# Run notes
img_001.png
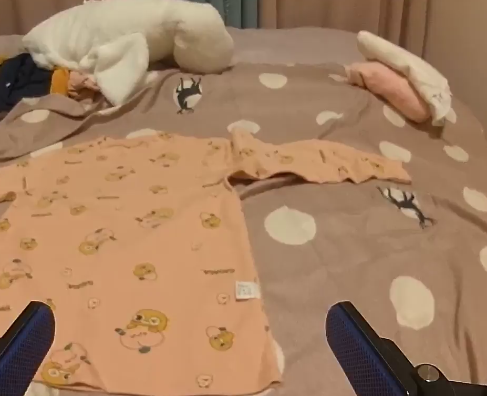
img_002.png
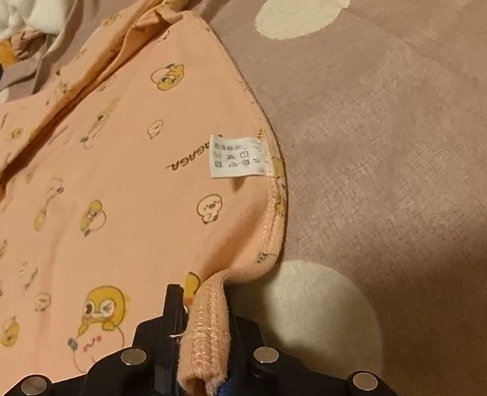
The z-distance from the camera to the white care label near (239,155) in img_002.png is 13.7 cm.
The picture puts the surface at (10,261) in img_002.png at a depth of 21.9 cm.
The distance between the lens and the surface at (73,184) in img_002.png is 20.8 cm.
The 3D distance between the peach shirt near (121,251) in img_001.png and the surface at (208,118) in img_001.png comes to 38.7 cm.
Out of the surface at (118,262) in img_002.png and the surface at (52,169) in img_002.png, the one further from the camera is the surface at (52,169) in img_002.png.
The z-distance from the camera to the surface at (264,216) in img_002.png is 12.0 cm.
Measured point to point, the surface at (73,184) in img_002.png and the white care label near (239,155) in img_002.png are 13.8 cm apart.
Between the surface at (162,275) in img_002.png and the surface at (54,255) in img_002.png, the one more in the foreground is the surface at (162,275) in img_002.png.
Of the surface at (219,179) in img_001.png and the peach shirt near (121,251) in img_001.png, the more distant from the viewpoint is the surface at (219,179) in img_001.png.
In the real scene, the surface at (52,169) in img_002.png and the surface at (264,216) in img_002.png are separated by 21.6 cm, point to point.
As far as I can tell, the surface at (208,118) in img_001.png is 64.9 cm from the camera.
